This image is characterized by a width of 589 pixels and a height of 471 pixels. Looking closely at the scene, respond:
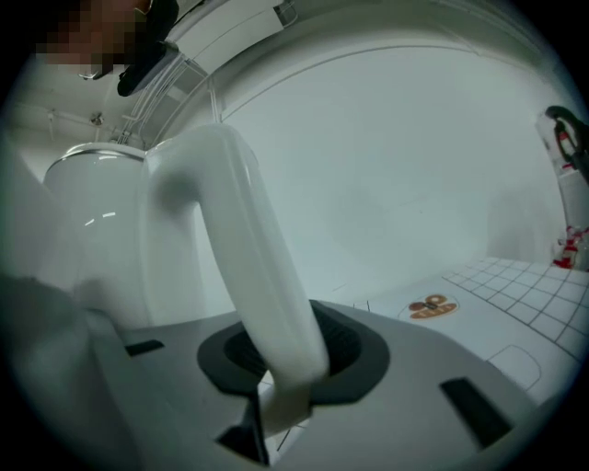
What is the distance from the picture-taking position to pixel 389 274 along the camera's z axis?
0.444m

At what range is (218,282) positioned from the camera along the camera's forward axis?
2.450ft

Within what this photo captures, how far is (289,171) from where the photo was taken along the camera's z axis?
0.600 m

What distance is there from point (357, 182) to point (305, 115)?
0.459 m

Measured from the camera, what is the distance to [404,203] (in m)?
0.430

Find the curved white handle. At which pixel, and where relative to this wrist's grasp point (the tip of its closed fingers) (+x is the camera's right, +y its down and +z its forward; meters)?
[240, 247], offset (-0.018, -0.047, -0.047)

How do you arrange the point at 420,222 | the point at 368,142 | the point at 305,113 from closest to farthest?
the point at 420,222
the point at 368,142
the point at 305,113

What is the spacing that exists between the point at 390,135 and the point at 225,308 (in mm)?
1220

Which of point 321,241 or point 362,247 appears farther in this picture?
point 321,241

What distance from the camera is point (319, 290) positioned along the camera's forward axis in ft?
1.754

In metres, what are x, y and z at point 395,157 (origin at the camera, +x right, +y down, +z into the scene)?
(0.392, -0.304, 0.438)

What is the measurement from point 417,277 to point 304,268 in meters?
0.444

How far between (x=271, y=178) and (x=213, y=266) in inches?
24.27

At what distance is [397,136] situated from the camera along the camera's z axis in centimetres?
43.0

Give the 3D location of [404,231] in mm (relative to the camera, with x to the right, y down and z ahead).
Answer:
(394, -11, 430)

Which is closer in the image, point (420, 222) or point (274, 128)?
point (420, 222)

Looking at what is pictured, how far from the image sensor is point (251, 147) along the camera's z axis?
691mm

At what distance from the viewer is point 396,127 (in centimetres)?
42.8
